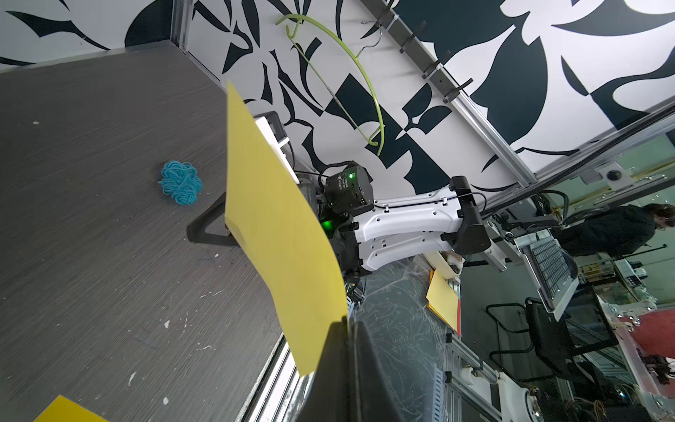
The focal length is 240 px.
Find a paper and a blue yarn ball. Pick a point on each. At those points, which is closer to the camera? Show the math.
Paper: at (441, 296), depth ≈ 89.3 cm
Blue yarn ball: at (181, 183), depth ≈ 50.8 cm
Comparison: 50.8 < 89.3
Closer: blue yarn ball
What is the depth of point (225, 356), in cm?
44.5
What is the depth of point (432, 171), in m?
0.732
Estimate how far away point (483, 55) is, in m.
0.517
